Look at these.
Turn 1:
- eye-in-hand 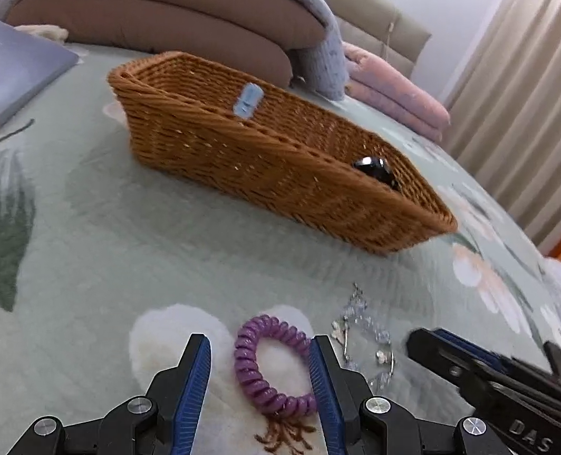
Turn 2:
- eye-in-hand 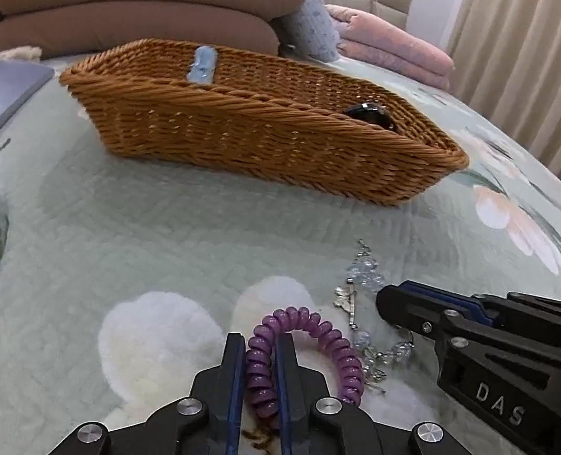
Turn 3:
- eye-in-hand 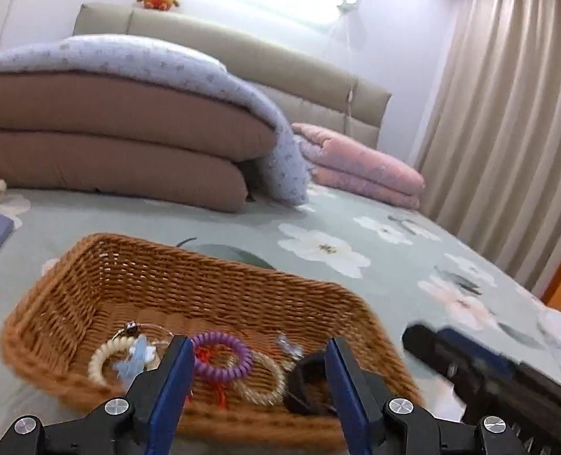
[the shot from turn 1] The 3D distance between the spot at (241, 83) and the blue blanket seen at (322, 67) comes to 0.478 m.
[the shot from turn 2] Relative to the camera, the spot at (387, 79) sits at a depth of 0.934 m.
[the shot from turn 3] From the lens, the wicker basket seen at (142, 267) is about 0.290 m away.
